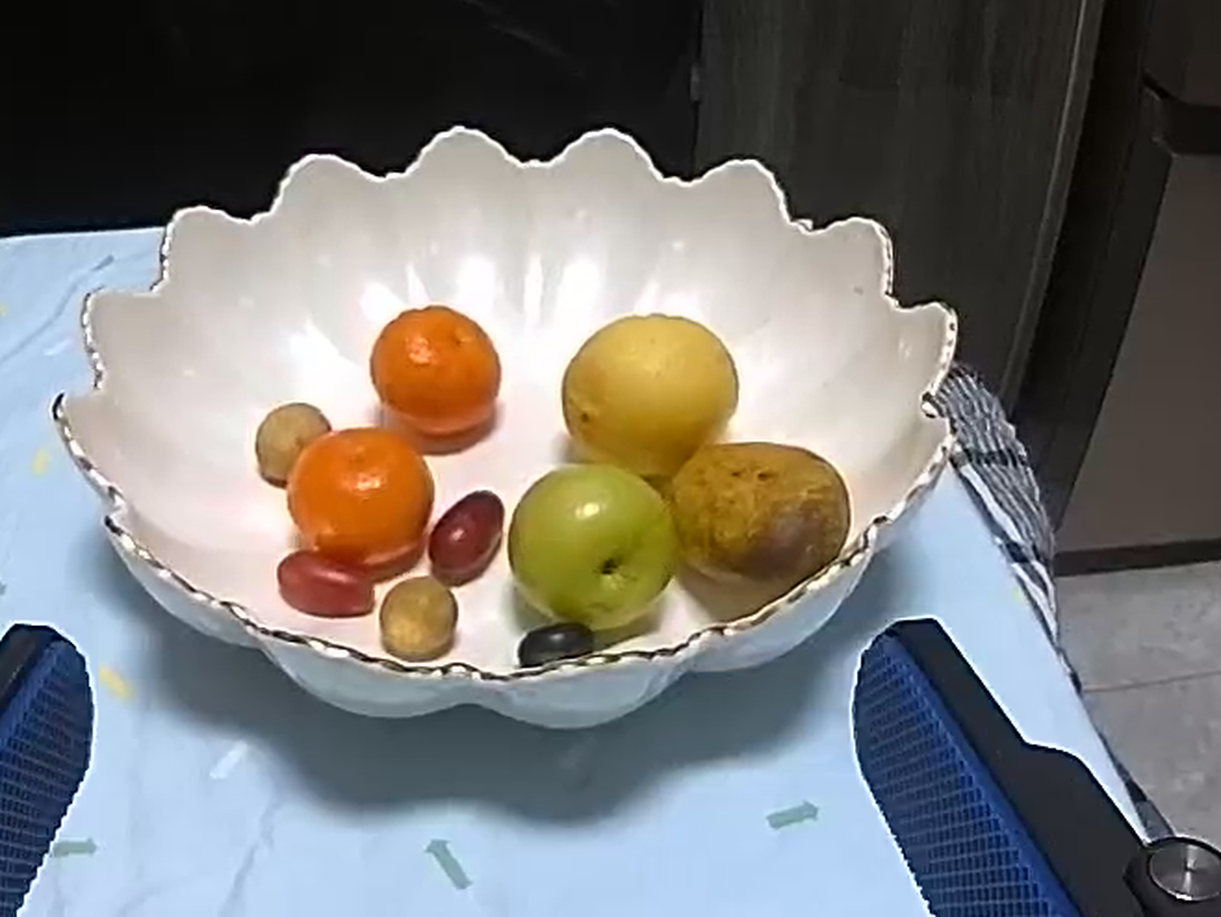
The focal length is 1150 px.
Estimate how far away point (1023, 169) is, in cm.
87.9
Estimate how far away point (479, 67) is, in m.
0.852
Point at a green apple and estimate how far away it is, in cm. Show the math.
Pixel: (594, 550)
Endpoints: (513, 515), (672, 574)
Size in pixels = √((672 − 513)² + (574 − 515)²) = 170 px
Physical size ≈ 4.8 cm
Distance = focal length × physical size / size in pixels = 1150 × 4.8 / 170 = 32.5 cm
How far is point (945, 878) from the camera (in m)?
0.089
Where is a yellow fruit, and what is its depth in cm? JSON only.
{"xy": [644, 390], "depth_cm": 35.6}
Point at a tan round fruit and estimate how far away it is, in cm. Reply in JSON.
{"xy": [758, 516], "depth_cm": 30.3}
